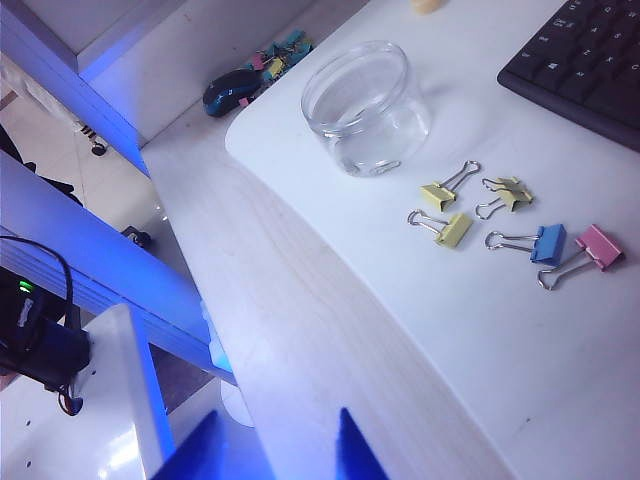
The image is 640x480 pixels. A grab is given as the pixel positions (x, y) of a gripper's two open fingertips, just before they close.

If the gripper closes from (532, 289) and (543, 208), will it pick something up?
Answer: Yes

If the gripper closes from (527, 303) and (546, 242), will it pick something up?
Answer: No

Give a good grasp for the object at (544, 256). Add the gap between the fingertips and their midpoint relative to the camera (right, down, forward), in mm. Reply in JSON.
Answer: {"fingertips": [[537, 276], [561, 219]], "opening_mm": 45, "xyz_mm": [146, 6, 298]}

